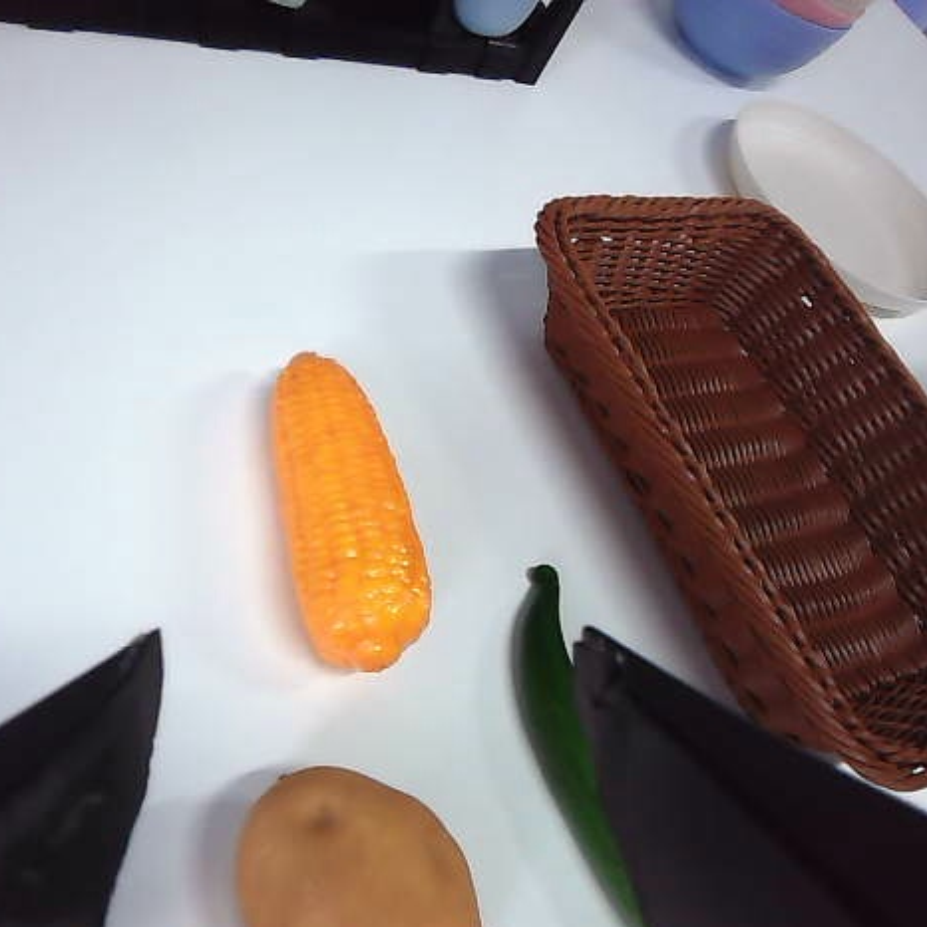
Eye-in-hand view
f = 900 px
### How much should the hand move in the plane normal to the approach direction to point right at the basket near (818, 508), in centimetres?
right: 21.9 centimetres / down: 9.7 centimetres

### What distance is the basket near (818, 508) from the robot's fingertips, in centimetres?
about 38.1 centimetres

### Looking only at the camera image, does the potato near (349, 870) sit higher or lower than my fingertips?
lower

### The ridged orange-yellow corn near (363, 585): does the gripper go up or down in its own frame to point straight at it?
down

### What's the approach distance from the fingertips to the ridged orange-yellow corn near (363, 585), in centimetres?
about 15.7 centimetres

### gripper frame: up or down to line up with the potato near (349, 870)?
down

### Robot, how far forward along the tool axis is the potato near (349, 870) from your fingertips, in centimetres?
about 8.2 centimetres

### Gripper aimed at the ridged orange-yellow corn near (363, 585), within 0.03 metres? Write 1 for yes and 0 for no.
0

